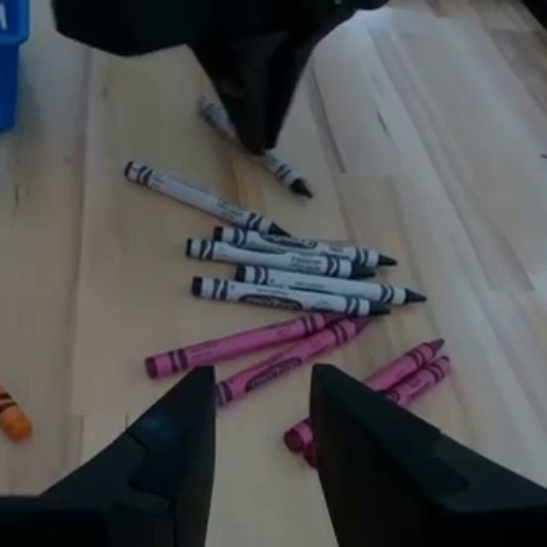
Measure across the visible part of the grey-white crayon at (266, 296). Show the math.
Physical span ≈ 9.1 cm
Edges: (193, 286), (387, 313)
Span in the image = sqrt((387 - 193)^2 + (313 - 286)^2) = 196 px
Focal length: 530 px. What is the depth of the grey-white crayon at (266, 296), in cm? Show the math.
Depth = focal length * physical span / span in the image = 530 * 9.1 / 196 = 24.6 cm
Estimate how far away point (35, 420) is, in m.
0.19
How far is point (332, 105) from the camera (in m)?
0.34
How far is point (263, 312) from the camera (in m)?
0.24
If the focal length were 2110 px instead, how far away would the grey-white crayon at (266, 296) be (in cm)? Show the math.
Depth = focal length * physical span / span in the image = 2110 * 9.1 / 196 = 98.0 cm
